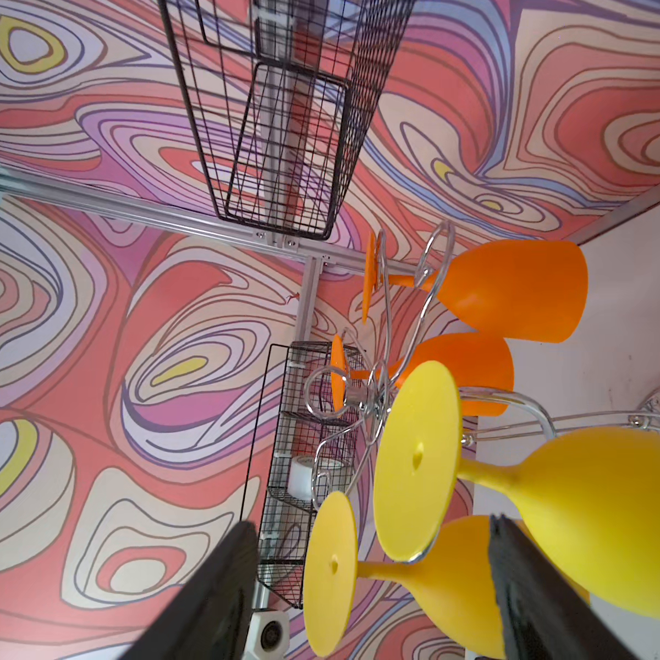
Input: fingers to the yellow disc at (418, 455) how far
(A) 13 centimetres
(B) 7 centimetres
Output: (B)
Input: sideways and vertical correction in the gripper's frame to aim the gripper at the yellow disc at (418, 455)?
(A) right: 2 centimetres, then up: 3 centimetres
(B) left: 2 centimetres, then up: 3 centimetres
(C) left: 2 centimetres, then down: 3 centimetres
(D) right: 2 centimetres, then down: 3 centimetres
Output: (D)
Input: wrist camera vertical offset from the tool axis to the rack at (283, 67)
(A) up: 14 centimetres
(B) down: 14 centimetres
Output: (A)
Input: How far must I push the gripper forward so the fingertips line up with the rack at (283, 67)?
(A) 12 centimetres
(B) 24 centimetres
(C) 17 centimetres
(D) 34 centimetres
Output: (D)
